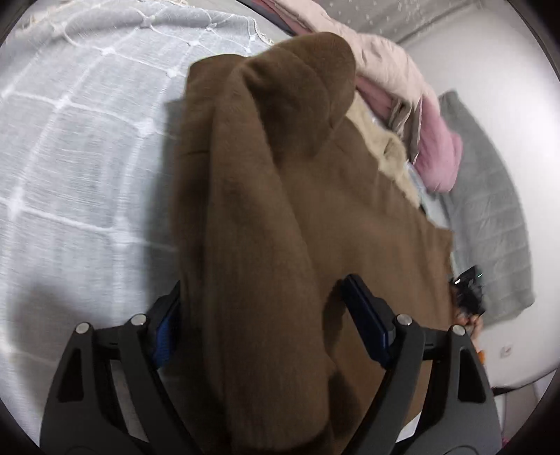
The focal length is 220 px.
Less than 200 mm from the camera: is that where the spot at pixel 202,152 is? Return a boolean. true
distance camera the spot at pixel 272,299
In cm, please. Looks like 6.4 cm.
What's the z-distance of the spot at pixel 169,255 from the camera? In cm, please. Approximately 9.9 cm.
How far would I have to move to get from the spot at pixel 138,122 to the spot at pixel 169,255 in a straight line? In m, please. About 0.085 m.
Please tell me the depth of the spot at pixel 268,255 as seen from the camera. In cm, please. 6.9 cm.
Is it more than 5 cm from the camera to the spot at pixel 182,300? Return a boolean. true
